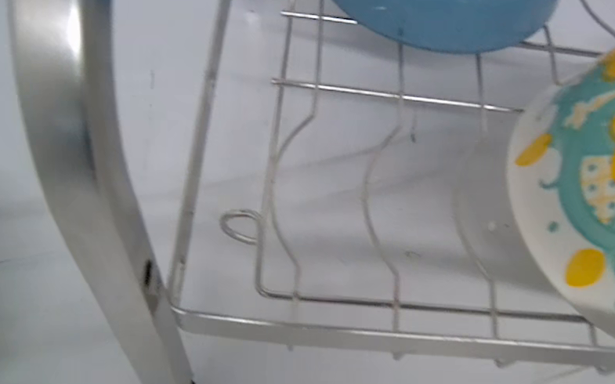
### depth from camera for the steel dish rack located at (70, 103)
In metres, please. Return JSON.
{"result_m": 0.087}

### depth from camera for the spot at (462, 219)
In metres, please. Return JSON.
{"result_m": 0.230}

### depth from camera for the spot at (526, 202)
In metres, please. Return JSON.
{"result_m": 0.174}

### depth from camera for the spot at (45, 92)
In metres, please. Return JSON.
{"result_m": 0.086}

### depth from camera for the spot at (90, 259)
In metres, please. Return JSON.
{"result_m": 0.105}

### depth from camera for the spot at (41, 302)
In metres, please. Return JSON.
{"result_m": 0.196}

